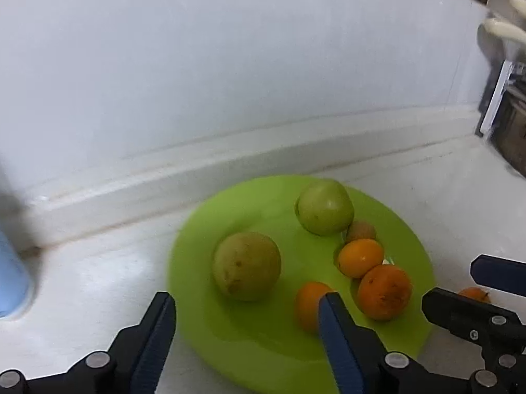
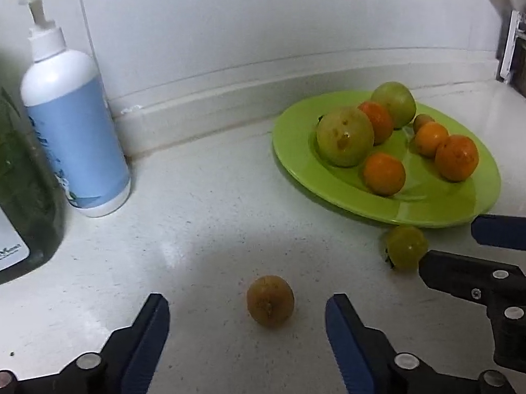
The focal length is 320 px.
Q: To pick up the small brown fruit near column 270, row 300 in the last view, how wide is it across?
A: 2.6 centimeters
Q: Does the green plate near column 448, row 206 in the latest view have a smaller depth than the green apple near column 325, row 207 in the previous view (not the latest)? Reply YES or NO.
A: YES
